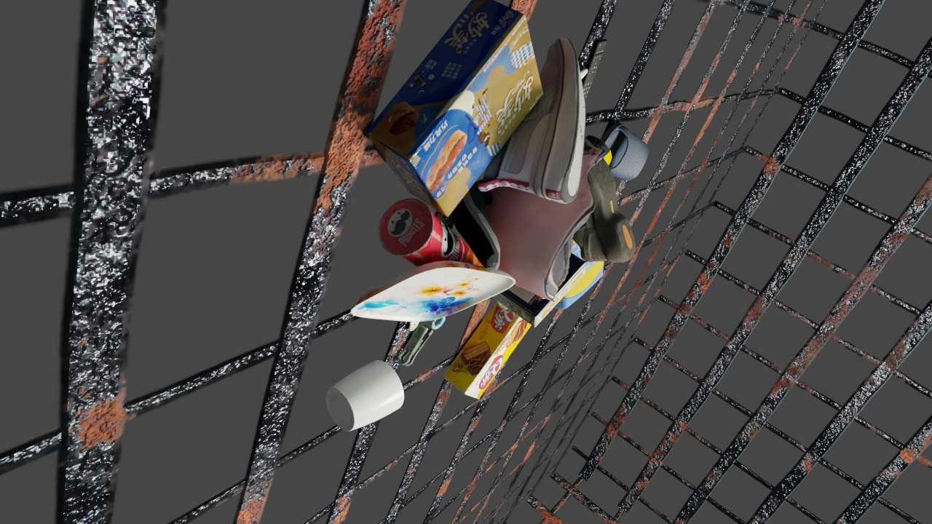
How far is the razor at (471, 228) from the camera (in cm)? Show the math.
Edges: (471, 188), (493, 269)
Real span across the view ≈ 11.1 cm
Span in pixels = √((493 − 471)² + (269 − 188)²) = 84 px
Focal length ≈ 670 px
Distance from the camera = focal length × real span / span in pixels = 670 × 11.1 / 84 = 88.5 cm
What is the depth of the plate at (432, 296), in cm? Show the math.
Edges: (351, 314), (502, 272)
Real span across the view ≈ 21.3 cm
Span in pixels = √((502 − 351)² + (314 − 272)²) = 157 px
Distance from the camera = focal length × real span / span in pixels = 670 × 21.3 / 157 = 90.9 cm
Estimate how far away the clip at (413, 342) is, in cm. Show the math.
Edges: (427, 325), (400, 365)
Real span across the view ≈ 8.0 cm
Span in pixels = √((427 − 400)² + (365 − 325)²) = 48 px
Distance from the camera = focal length × real span / span in pixels = 670 × 8.0 / 48 = 111.7 cm
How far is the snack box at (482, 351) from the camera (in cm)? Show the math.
Edges: (513, 312), (460, 390)
Real span across the view ≈ 19.3 cm
Span in pixels = √((513 − 460)² + (390 − 312)²) = 94 px
Distance from the camera = focal length × real span / span in pixels = 670 × 19.3 / 94 = 137.6 cm
